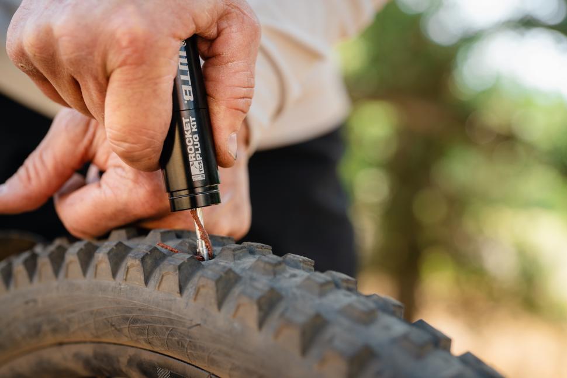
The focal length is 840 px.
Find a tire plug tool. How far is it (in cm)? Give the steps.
Pixel: (191, 146)
Opposite edges: (186, 39), (205, 258)
Apparent span = sqrt((205 - 186)^2 + (258 - 39)^2) = 220 px
Actual span ≈ 9.2 cm
Distance from the camera = focal length * actual span / apparent span = 840 * 9.2 / 220 = 35.1 cm
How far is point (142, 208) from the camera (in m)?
0.391
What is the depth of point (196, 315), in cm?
32.6
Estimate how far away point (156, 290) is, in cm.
34.1
